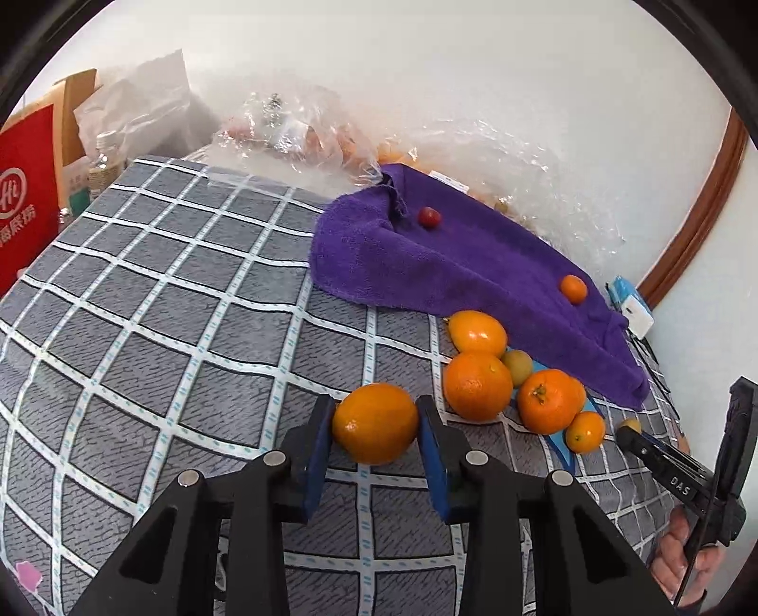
Which is nearer to bumping into the top border of the picture: the small orange near [374, 422] or the small red fruit near [430, 217]?
Answer:
the small red fruit
If an ultrasonic sensor beside the lens pinged both, which echo would return last: the small red fruit near [430, 217] or the small orange near [374, 422]?
Answer:
the small red fruit
